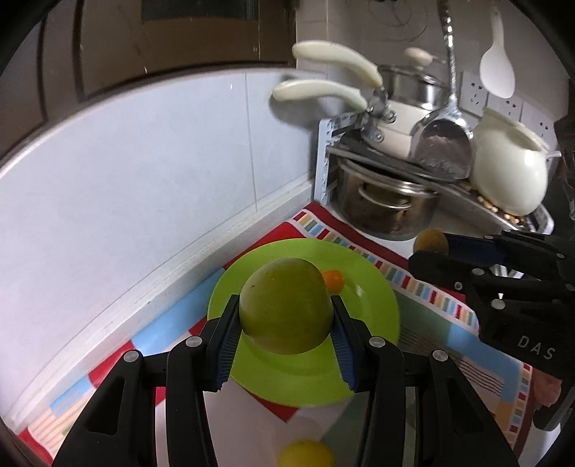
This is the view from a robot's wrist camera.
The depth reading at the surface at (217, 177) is 24.2 cm.
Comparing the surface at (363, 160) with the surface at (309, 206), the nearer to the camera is the surface at (363, 160).
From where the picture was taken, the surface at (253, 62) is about 25.4 cm away.
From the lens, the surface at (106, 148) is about 12.5 cm away.
